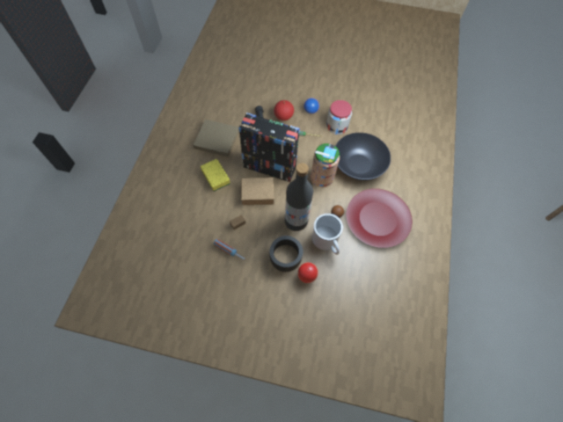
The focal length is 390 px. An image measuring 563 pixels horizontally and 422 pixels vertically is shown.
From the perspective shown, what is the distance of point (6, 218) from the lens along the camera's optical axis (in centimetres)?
207.9

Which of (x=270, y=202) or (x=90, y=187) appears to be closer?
(x=270, y=202)

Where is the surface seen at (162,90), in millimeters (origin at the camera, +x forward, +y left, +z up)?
(2515, 767, 773)

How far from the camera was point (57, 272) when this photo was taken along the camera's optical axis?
194.6cm

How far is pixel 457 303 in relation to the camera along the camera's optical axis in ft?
6.267

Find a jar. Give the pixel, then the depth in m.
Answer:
(325, 164), 1.190 m

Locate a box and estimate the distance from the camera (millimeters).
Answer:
(258, 191), 1252 millimeters

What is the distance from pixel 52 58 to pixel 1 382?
167.8cm

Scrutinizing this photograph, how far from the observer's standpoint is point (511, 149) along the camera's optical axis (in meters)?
2.349

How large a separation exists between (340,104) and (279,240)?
0.534 m

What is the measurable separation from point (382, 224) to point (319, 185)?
0.238 metres

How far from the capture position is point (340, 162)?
133.6 cm

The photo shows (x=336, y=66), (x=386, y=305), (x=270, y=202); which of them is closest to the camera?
(x=386, y=305)

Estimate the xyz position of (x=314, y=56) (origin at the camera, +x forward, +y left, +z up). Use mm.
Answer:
(1593, -134, 629)

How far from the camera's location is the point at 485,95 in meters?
2.546

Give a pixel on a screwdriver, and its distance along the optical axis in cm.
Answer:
[226, 248], 117.5 cm

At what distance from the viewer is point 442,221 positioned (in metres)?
1.255

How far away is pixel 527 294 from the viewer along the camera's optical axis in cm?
193.8

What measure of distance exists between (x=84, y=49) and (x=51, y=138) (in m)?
0.765

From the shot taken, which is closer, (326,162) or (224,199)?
(326,162)
